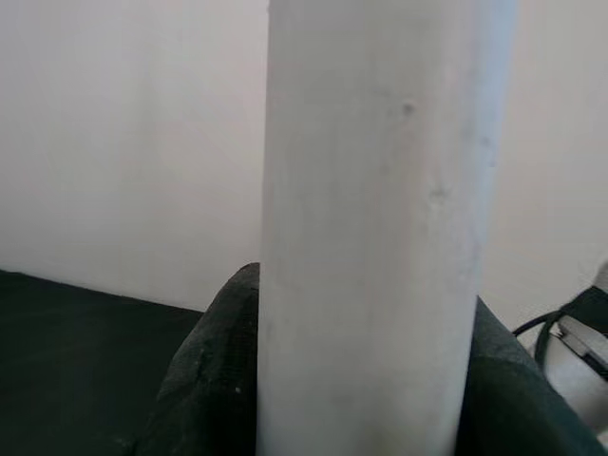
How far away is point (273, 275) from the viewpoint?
6.5 cm

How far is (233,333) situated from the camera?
0.068 meters

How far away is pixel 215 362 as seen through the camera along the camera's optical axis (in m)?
0.063

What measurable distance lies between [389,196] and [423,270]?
1.3 centimetres

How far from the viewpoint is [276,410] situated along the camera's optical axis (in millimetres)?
62

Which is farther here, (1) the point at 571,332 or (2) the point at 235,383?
(1) the point at 571,332

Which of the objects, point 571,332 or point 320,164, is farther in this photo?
point 571,332

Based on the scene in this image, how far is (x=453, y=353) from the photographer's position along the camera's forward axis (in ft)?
0.203

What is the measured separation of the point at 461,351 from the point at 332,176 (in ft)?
0.117

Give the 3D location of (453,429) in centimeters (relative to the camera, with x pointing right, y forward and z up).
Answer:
(2.5, 6.3, -3.3)

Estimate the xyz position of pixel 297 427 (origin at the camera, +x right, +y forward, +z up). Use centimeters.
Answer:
(-0.1, 6.0, -3.1)

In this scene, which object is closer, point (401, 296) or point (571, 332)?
point (401, 296)

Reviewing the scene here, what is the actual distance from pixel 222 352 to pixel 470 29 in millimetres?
64

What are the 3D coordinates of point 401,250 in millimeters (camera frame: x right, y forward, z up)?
(15, 62, -4)

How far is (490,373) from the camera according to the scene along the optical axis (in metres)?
0.063

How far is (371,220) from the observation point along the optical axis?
0.202 feet

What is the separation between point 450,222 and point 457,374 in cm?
2.5

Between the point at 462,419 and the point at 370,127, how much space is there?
1.97 inches

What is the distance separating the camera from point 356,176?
0.201 ft

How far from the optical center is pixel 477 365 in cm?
6.5
